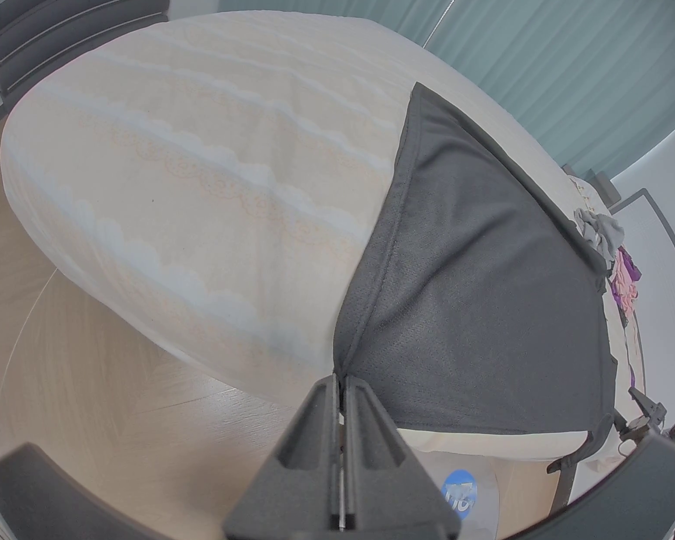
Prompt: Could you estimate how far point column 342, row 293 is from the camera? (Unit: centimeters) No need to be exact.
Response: 12 cm

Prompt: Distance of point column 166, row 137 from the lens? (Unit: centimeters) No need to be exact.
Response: 12 cm

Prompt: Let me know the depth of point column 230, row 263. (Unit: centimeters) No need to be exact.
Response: 11 cm

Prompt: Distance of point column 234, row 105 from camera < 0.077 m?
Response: nope

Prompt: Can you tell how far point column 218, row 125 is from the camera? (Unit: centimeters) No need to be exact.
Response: 13 cm

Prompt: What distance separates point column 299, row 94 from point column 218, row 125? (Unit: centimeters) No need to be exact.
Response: 10 cm

